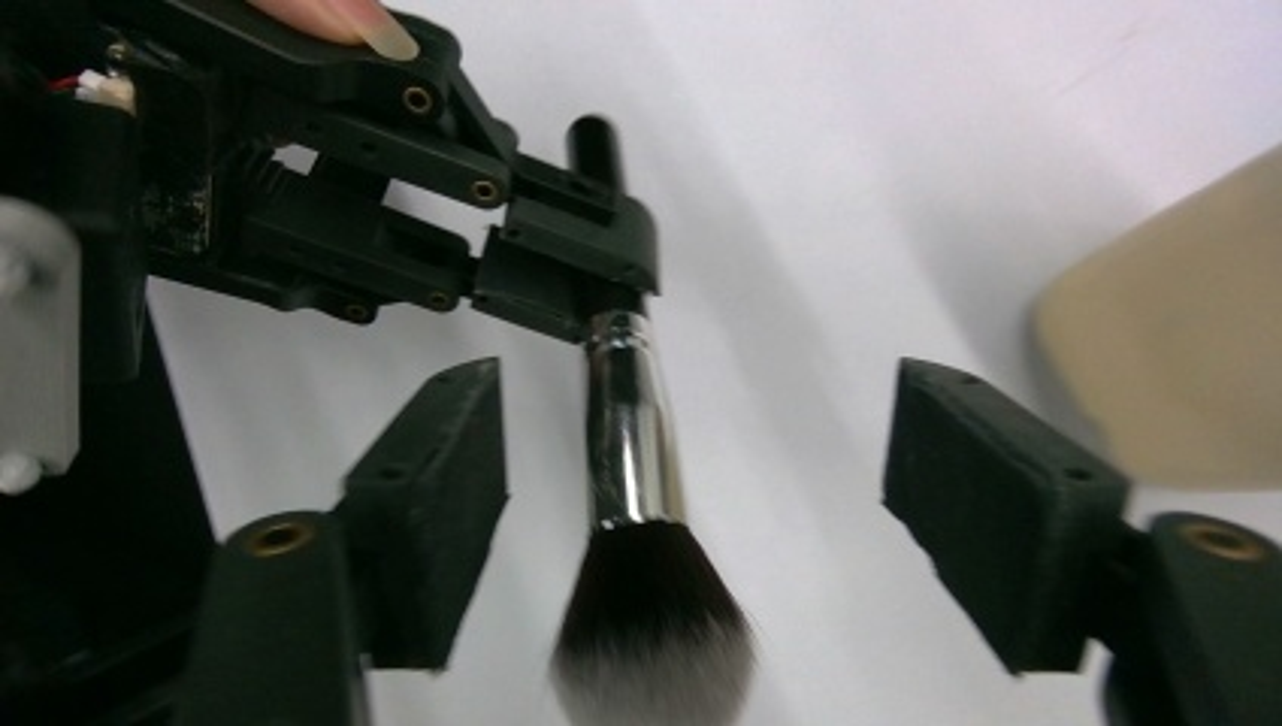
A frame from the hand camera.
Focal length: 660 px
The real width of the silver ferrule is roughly 16 mm.
